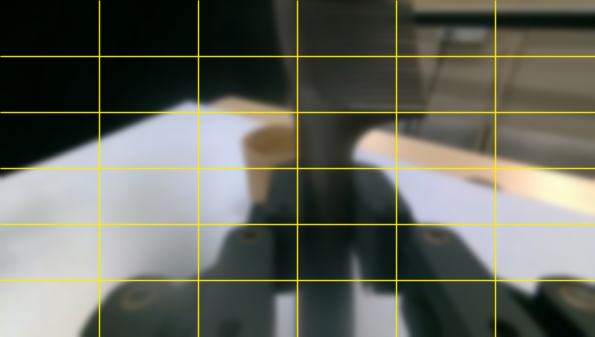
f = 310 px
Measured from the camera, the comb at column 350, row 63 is 3.3in away.
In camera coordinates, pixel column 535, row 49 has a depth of 43.2in.
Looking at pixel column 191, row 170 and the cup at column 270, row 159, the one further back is pixel column 191, row 170.
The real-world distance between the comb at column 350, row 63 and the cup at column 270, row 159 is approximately 7.5in.
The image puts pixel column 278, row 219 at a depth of 3.0in.
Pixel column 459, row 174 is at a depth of 15.1in.
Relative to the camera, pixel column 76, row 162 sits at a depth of 18.3in.
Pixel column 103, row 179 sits 16.3in from the camera.
